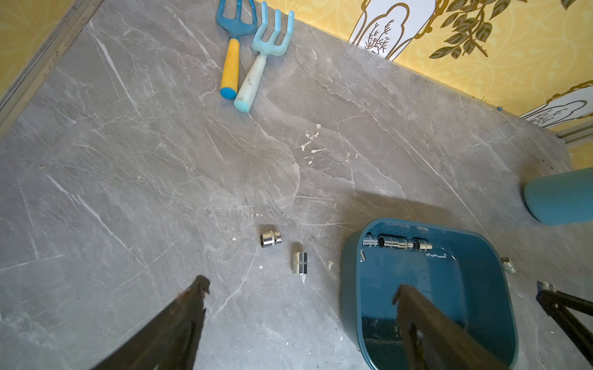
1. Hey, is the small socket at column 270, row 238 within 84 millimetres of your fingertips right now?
No
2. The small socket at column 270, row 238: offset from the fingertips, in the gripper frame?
Left: 35 millimetres, down: 95 millimetres, forward: 144 millimetres
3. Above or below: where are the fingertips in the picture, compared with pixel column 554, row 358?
Above
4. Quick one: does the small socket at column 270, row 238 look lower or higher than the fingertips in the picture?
Higher
